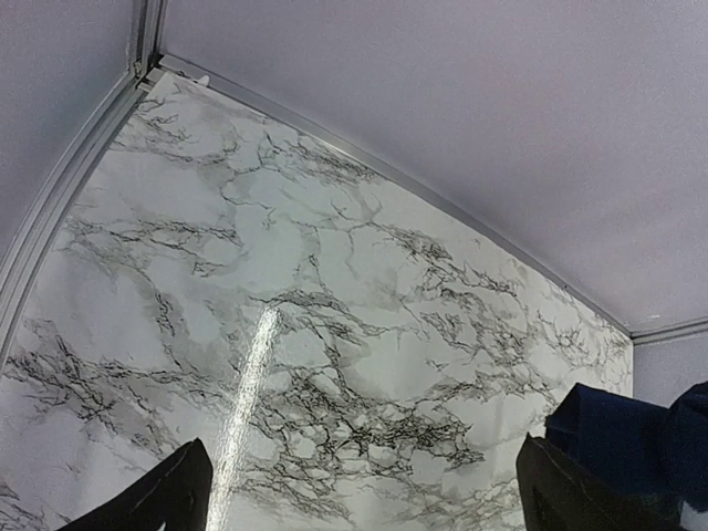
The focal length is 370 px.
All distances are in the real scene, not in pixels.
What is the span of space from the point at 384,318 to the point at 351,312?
0.042 m

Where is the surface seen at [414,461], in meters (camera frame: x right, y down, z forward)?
(0.061, 0.215, 0.387)

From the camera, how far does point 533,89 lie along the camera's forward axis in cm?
32.8

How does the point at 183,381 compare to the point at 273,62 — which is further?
the point at 273,62

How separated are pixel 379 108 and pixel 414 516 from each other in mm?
476

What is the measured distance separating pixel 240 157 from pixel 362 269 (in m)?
0.185

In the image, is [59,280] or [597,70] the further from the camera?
[597,70]

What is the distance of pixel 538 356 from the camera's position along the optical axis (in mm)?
543

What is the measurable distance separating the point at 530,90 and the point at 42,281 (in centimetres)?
50.9

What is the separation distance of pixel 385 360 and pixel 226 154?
0.936 ft

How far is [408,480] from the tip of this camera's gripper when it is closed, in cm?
34.1

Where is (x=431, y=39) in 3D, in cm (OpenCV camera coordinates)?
(6.9, -22.7, 31.0)

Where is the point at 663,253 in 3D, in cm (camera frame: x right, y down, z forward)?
(51.5, -3.3, 49.2)

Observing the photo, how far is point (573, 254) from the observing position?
0.572m

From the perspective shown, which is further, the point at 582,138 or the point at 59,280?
the point at 582,138

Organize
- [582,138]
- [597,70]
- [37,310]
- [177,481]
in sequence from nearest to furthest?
[177,481] < [37,310] < [597,70] < [582,138]

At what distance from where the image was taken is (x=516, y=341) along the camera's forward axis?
523mm

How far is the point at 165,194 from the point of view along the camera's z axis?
32.9cm

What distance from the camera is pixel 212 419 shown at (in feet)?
0.982

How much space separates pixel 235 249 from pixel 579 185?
431mm

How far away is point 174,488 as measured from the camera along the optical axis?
7.2 cm

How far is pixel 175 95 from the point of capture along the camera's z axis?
356 mm

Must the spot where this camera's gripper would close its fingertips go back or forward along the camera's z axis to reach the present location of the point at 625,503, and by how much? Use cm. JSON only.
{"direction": "back", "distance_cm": 4.1}

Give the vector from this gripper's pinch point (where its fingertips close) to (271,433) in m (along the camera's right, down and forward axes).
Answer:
(-0.085, 0.097, 0.229)

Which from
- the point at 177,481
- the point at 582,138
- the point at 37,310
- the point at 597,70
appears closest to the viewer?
the point at 177,481

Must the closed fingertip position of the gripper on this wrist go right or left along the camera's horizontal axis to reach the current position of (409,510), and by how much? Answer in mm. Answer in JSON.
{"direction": "right", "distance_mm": 55}

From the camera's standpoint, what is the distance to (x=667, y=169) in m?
0.350
